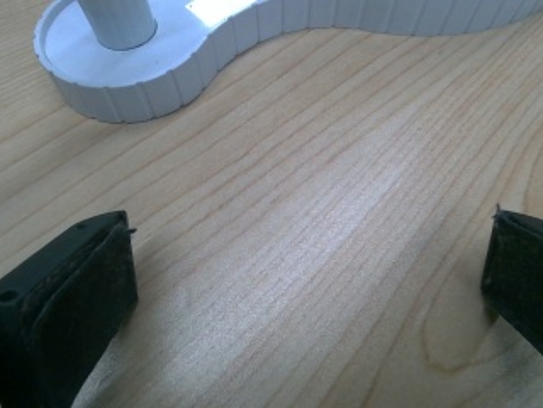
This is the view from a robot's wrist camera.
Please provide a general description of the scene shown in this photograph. The photograph shows a close view of a light wooden surface with visible grain and a soft patch of reflected light. A pale grey object with a curved, ridged edge and an upright cylindrical post lies along the top of the view. Two dark gripper fingers enter from the lower left and the right edge.
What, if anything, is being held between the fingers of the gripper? The gripper is not holding anything between its fingers.
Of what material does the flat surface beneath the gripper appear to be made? The surface appears to be made of wood.
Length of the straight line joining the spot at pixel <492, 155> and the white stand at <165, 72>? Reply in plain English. approx 105mm
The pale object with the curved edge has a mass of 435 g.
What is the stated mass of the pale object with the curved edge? 435 g
